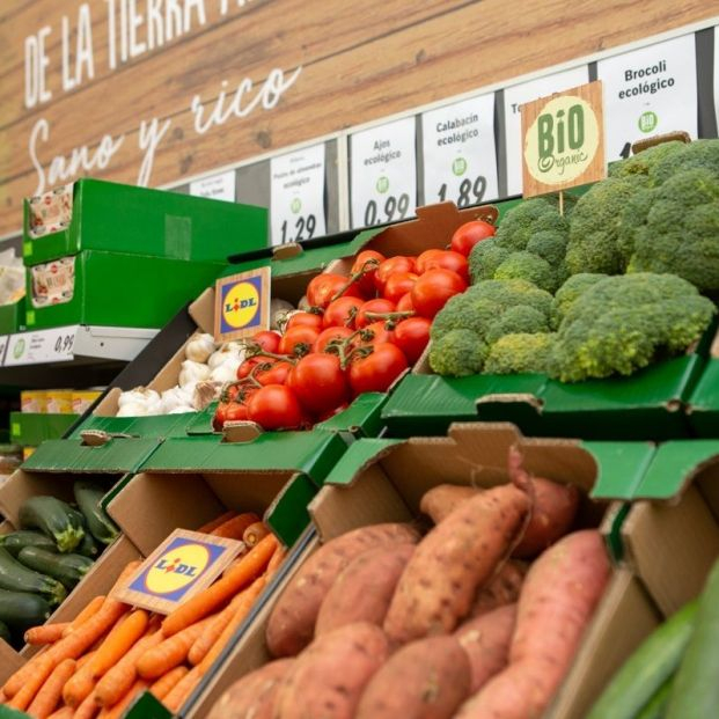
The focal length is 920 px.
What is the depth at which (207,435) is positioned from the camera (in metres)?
2.22

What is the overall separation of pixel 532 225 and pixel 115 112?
3697mm

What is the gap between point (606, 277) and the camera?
175cm

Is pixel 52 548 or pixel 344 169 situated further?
pixel 344 169

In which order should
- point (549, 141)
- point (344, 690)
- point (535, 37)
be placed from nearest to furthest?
point (344, 690) < point (549, 141) < point (535, 37)

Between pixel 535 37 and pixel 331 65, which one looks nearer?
pixel 535 37

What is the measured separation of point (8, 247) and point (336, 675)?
5373 mm

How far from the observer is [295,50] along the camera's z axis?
416 cm

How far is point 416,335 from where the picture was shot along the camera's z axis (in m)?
2.09

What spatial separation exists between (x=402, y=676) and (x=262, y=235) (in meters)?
2.97

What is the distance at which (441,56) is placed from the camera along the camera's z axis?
140 inches

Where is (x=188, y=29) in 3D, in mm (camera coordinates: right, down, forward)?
(-883, -1700, 4734)

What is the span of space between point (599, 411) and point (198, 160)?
360 cm

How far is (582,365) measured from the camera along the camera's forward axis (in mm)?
1503

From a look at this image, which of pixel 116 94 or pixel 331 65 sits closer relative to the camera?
pixel 331 65

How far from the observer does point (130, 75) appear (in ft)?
16.8

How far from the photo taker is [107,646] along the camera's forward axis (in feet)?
6.34

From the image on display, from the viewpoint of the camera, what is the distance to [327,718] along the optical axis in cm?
113

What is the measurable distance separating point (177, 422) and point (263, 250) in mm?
998

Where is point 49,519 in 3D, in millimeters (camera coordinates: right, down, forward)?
(-845, 435, 2502)

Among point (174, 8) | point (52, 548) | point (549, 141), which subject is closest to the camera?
point (549, 141)

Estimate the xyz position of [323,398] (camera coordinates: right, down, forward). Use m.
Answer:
(-0.08, 0.09, 2.12)

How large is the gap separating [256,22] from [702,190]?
3.17 meters
